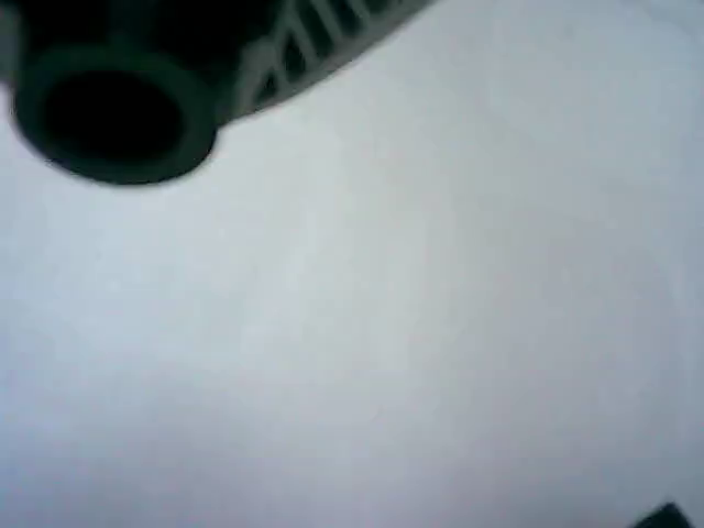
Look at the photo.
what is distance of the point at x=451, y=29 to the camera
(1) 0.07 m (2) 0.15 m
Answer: 2
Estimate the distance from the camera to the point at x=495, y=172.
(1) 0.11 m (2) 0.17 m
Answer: 2
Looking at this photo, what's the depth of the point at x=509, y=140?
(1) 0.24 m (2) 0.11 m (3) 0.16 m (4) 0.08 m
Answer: 3
